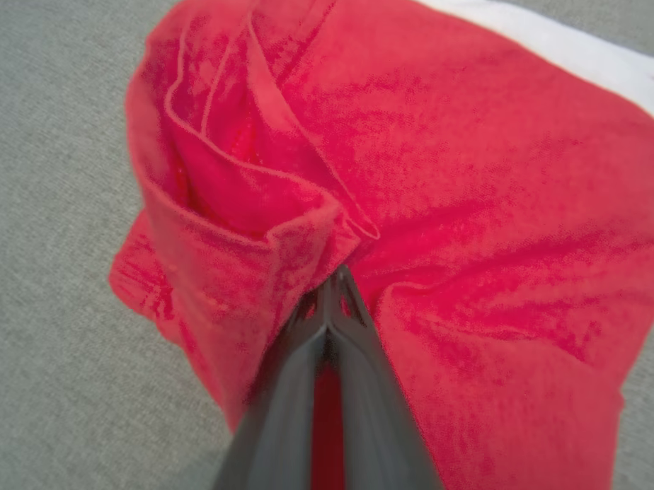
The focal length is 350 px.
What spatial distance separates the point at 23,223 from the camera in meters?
0.131

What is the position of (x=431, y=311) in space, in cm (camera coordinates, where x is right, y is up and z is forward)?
(3.5, -2.3, 12.0)

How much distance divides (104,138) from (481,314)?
0.162 metres

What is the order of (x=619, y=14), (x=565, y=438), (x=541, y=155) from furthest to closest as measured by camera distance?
(x=619, y=14), (x=541, y=155), (x=565, y=438)

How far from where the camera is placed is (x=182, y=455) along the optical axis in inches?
4.34

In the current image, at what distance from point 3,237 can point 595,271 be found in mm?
223

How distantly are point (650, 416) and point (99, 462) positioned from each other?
181 millimetres

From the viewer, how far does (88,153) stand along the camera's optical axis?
0.139 meters

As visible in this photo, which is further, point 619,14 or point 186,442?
point 619,14

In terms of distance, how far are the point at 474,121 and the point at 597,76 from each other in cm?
6.8

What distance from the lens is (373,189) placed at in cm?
12.7

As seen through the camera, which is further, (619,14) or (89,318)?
(619,14)

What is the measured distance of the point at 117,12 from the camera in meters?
0.163

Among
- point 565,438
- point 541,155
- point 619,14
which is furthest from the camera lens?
point 619,14

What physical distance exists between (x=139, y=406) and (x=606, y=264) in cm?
16.9

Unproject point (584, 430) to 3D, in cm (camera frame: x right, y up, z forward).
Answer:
(7.9, -5.7, 10.6)

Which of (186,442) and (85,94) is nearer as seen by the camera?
(186,442)

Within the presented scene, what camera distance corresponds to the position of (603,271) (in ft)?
0.405

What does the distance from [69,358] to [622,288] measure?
195 millimetres

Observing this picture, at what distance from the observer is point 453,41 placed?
0.145 metres

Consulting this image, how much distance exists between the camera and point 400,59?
0.142 metres

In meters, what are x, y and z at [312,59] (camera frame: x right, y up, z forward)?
(-0.006, 0.076, 0.142)

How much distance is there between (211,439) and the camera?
11.1 centimetres
